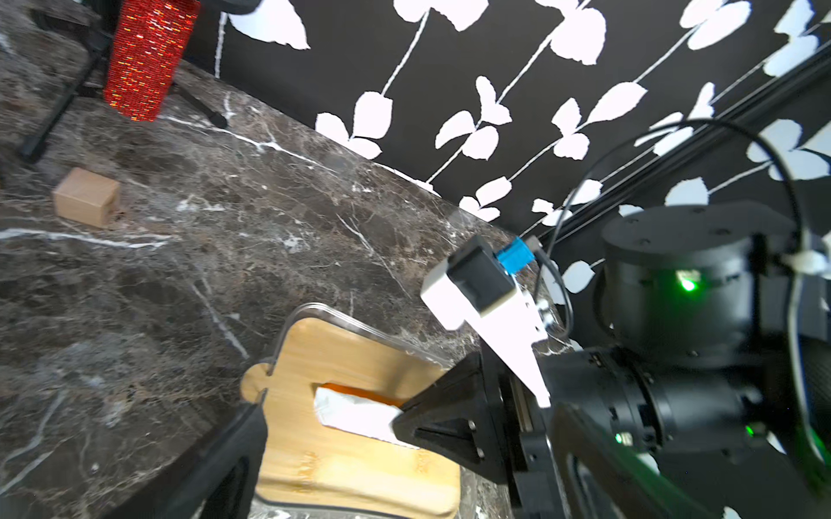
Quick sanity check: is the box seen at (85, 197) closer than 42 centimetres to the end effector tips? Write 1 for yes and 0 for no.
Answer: 1
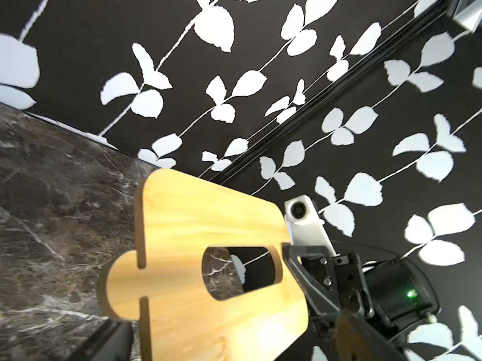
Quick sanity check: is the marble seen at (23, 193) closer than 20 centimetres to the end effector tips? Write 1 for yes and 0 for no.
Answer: 0
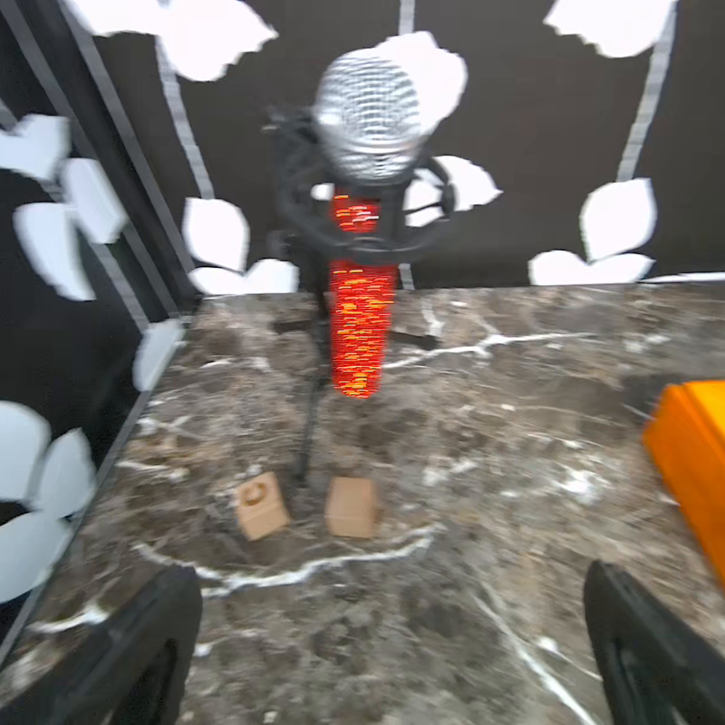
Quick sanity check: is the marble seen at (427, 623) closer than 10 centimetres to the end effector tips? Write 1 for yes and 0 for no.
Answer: 0
